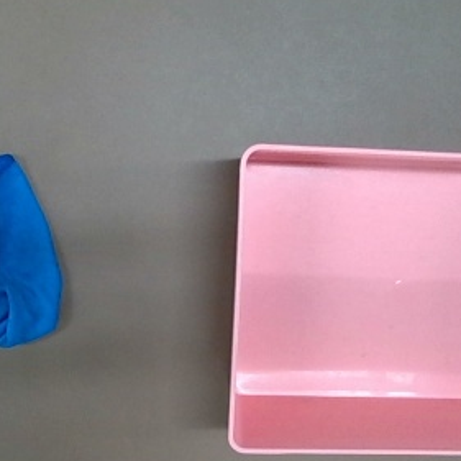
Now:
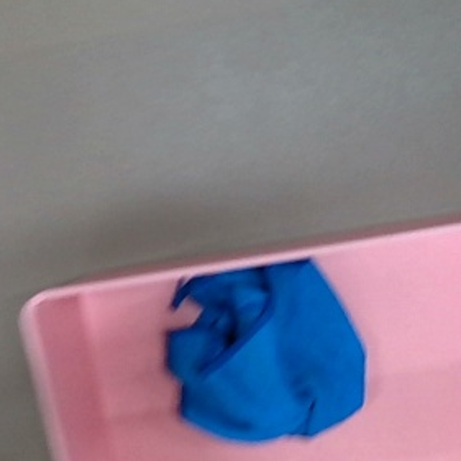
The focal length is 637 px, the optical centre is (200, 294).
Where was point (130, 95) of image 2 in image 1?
[316, 25]
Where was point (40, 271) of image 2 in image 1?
[214, 145]
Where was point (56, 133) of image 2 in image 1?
[254, 41]
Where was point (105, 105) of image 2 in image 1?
[296, 28]
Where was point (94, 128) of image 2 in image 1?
[283, 44]
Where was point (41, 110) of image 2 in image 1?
[247, 21]
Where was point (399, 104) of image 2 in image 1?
out of view
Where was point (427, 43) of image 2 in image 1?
out of view
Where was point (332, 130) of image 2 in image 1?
[456, 85]
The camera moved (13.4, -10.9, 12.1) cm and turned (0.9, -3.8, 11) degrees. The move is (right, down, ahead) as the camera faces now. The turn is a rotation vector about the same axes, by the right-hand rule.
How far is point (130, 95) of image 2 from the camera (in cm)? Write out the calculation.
Same point in image 1: (316, 25)
Lens distortion: small
Corrected for the turn = (316, 25) rotated by (-0.9, 3.8, -11) degrees = (306, 12)
Parallax in x = 306 - 130 = 176 px
Pixels from centre = 306 - 200 = 106 px
Depth = (focal length × move right - pixels from centre × move ahead) / parallax = (637 × 13.4 - 106 × 12.1) / 176 = (8535.8 - 1282.6) / 176 = 7253.2 / 176 = 41.2 cm
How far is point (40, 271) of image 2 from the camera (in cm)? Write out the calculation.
Same point in image 1: (214, 145)
Lens distortion: small
Corrected for the turn = (214, 145) rotated by (-0.9, 3.8, -11) degrees = (228, 151)
Parallax in x = 228 - 40 = 188 px
Pixels from centre = 228 - 200 = 28 px
Depth = (focal length × move right - pixels from centre × move ahead) / parallax = (637 × 13.4 - 28 × 12.1) / 188 = (8535.8 - 338.8) / 188 = 8197 / 188 = 43.6 cm
